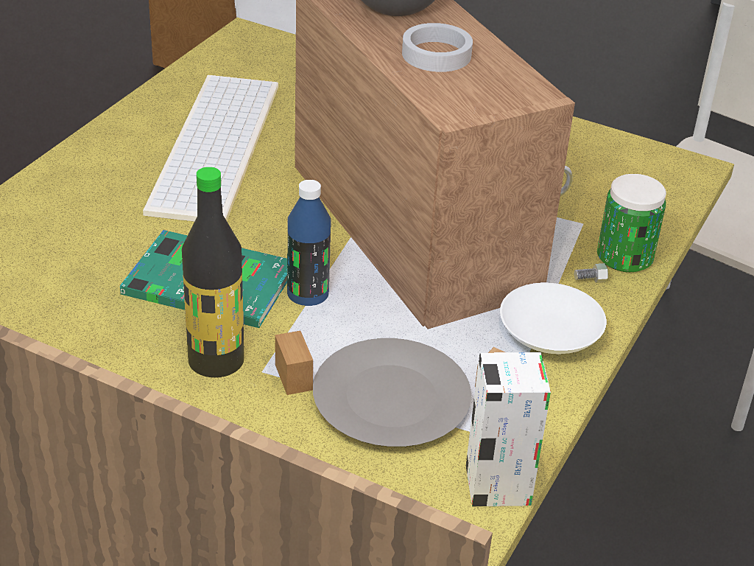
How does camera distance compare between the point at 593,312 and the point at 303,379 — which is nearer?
the point at 303,379

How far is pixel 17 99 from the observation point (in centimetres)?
408.9

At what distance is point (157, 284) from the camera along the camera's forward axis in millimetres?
1870

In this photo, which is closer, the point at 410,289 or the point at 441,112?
the point at 441,112

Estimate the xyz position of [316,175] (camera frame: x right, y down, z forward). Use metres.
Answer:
(-0.097, -0.172, 2.077)

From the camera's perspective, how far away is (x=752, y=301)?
3.44 m

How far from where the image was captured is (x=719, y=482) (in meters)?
2.92

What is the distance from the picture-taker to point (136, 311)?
1.85 meters

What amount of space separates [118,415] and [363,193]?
552 millimetres

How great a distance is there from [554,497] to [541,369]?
1.42m

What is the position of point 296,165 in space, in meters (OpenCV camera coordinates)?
(-0.133, -0.194, 2.148)

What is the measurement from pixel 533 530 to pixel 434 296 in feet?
3.70

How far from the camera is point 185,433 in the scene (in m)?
1.50

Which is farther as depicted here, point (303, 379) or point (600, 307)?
point (600, 307)

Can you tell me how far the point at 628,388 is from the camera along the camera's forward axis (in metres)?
3.15

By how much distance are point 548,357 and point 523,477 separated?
290 mm

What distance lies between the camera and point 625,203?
1899mm
